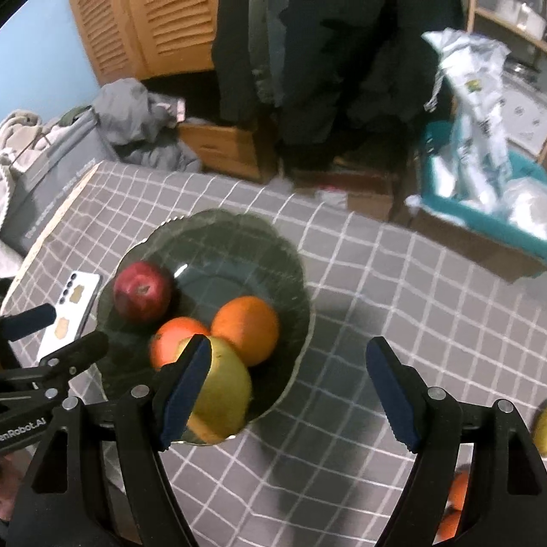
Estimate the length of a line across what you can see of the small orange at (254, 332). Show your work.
Actual size ≈ 5.6 cm
Edge pixels: (224, 305), (273, 349)
Apparent size = √((273 - 224)² + (349 - 305)²) = 66 px
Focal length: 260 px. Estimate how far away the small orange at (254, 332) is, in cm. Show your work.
Depth = focal length × actual size / apparent size = 260 × 5.6 / 66 = 22.1 cm
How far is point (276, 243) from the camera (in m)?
0.26
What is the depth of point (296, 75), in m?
0.36
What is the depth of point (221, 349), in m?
0.17
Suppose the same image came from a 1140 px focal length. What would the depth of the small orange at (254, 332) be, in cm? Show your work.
Depth = focal length × actual size / apparent size = 1140 × 5.6 / 66 = 96.7 cm
